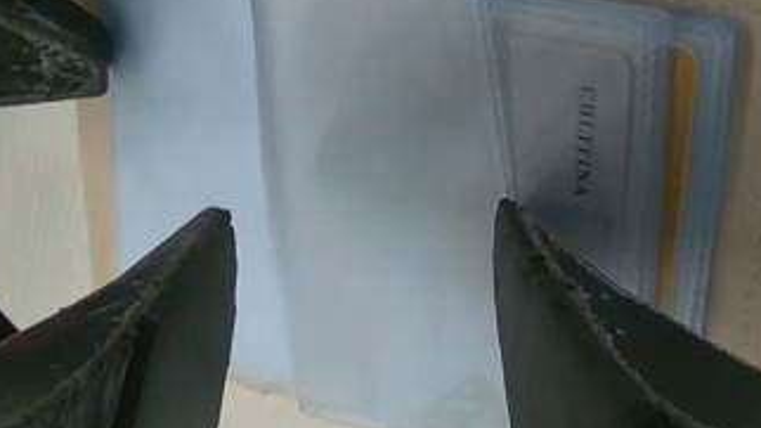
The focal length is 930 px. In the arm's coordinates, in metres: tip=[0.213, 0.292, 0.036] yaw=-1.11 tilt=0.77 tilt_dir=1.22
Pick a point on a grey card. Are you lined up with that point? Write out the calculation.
Grey card: pixel (584, 150)
Going straight down, the gripper lands at: (433, 185)
Gap right in the image: about 0.028 m
Gap up in the image: about 0.014 m
Image right, in the arm's axes = (cos(yaw), sin(yaw)) = (cos(-1.11), sin(-1.11)) = (0.445, -0.896)
Image up, in the arm's axes = (-sin(yaw), cos(yaw)) = (0.896, 0.445)
Move = gap right * image right + gap up * image up = 0.028 * (0.445, -0.896) + 0.014 * (0.896, 0.445) = (0.025, -0.019) m
New position = tip + move = (0.213, 0.292) + (0.025, -0.019) = (0.238, 0.273) m
Length of the move = sqrt(0.025^2 + (-0.019)^2) = 0.031 m
Lined up (within 0.02 m)? 0.031 >= 0.02, so no
